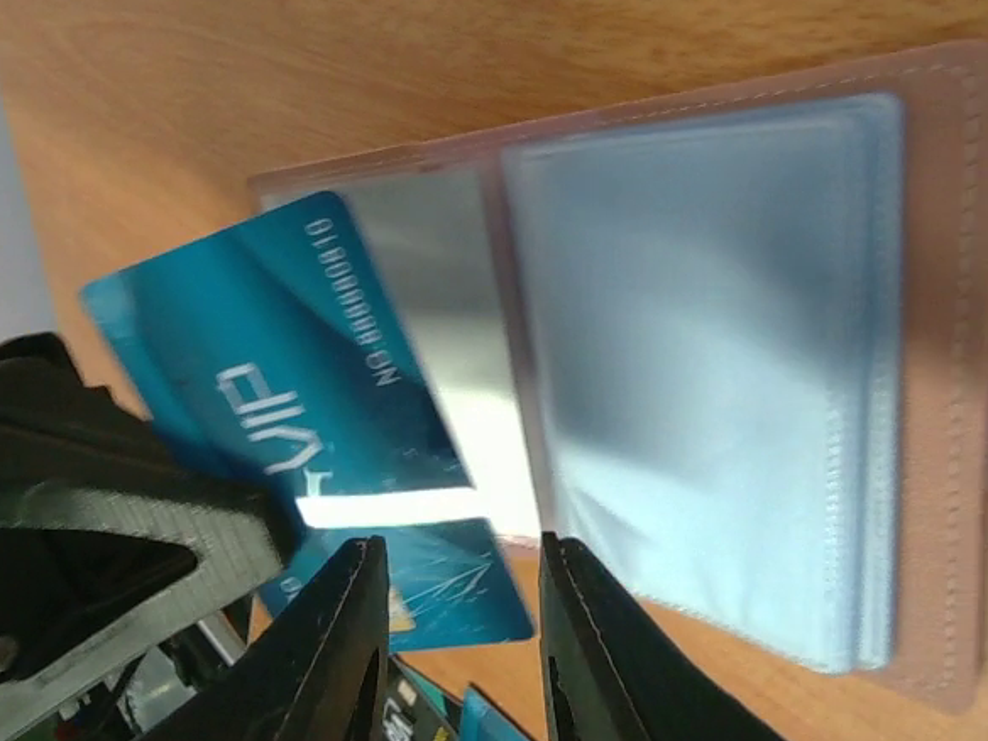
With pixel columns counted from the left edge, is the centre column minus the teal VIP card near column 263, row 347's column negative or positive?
positive
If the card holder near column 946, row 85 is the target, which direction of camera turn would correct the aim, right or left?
right
